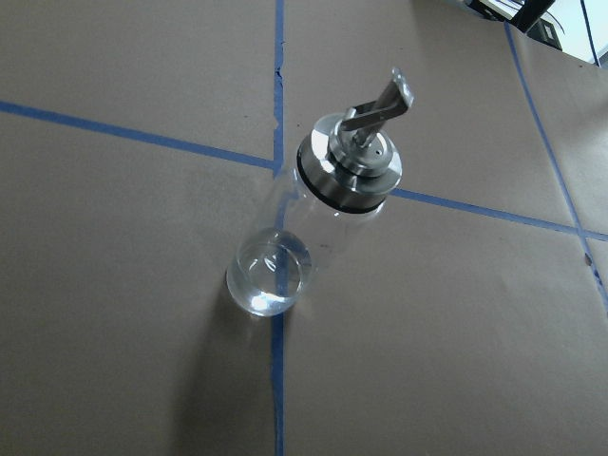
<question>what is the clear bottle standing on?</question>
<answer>it's standing on a flat greyish-brown surface marked with blue lines.</answer>
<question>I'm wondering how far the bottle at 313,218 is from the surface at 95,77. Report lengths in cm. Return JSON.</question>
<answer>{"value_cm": 26.5}</answer>
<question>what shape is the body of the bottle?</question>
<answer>it's a cylinder.</answer>
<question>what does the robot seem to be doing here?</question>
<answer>it's probably moving in to pick up or handle the clear bottle, though nothing is being held yet.</answer>
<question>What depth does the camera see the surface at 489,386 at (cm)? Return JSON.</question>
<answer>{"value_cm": 38.7}</answer>
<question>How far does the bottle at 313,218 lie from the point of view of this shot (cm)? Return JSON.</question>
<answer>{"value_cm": 24.0}</answer>
